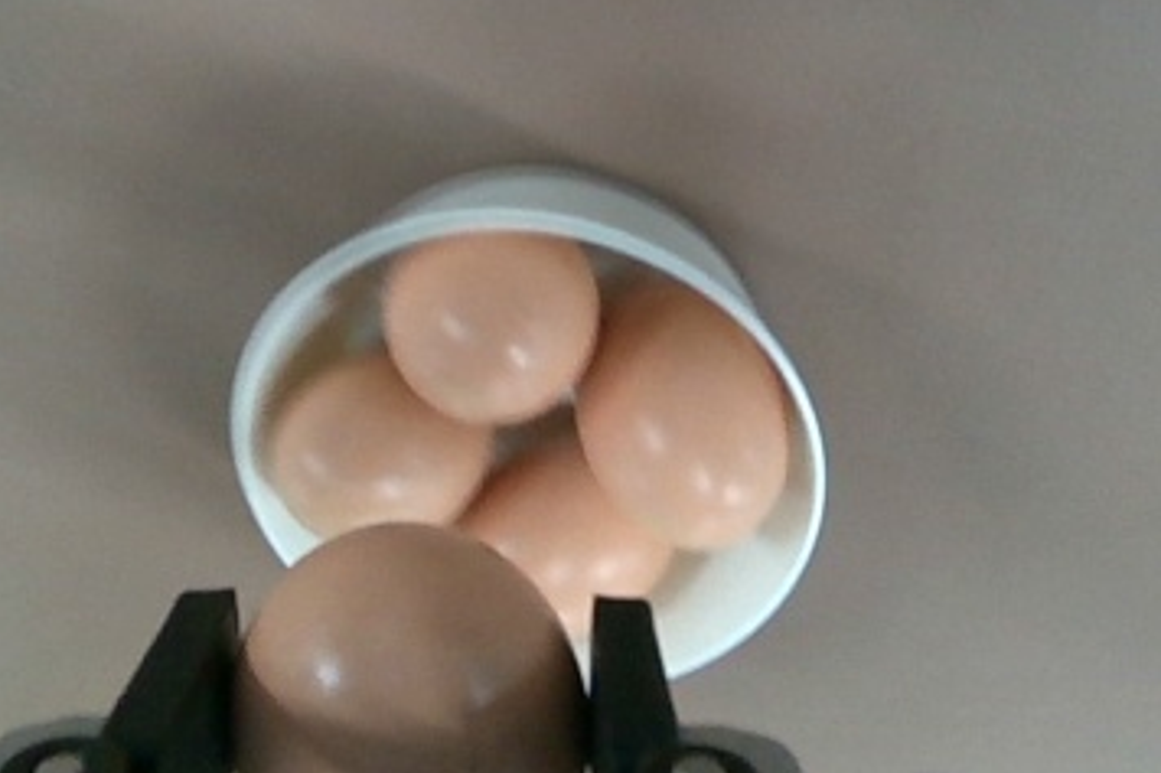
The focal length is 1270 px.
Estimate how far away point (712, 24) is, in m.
0.251
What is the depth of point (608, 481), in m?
0.249
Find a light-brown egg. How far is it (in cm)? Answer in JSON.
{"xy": [679, 406], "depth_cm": 24.0}
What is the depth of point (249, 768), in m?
0.143
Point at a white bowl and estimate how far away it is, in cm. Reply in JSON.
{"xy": [715, 595], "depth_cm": 26.8}
